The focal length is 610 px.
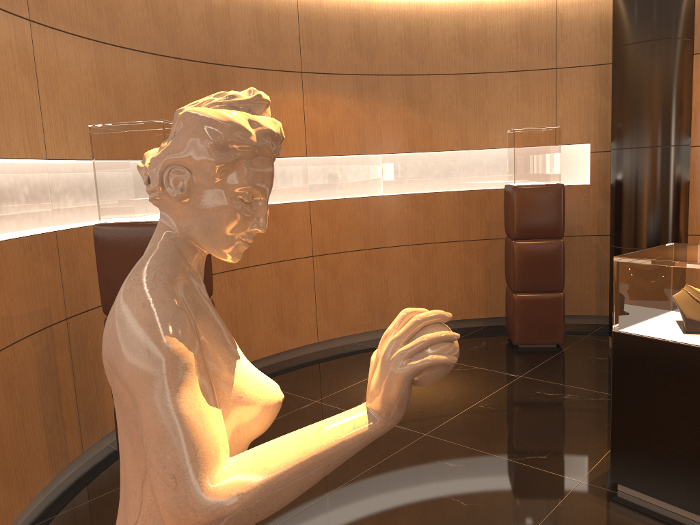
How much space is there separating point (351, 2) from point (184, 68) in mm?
1888

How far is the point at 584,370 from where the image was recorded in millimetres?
4948

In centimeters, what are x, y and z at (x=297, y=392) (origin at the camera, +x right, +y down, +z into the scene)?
(-41, 102, 479)

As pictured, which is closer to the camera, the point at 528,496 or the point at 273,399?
the point at 273,399

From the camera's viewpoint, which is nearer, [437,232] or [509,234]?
[509,234]

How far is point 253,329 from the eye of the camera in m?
5.29

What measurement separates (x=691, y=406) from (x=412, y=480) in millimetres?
1449

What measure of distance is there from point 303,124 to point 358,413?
4.87 m

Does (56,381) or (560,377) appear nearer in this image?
(56,381)

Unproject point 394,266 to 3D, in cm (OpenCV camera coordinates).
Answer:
(45, 4, 610)

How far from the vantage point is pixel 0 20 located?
10.0 feet

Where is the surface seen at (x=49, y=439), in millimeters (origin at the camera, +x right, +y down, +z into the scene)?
(-1649, 974, 3328)

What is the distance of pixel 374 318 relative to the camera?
6090 millimetres

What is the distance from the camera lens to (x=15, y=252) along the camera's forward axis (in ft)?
10.1

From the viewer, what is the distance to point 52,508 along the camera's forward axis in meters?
3.24

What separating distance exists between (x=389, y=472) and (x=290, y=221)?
8.80ft

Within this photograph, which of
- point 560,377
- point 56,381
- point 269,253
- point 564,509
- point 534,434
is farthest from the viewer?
point 269,253

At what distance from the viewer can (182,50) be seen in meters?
4.55

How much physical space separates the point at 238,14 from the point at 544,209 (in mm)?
3088

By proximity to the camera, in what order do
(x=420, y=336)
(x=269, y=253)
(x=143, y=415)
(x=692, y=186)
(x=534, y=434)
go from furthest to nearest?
(x=692, y=186) > (x=269, y=253) > (x=534, y=434) > (x=420, y=336) > (x=143, y=415)

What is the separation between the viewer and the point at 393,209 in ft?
19.8

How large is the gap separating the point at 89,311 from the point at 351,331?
2793mm

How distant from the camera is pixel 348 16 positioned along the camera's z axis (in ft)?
18.4
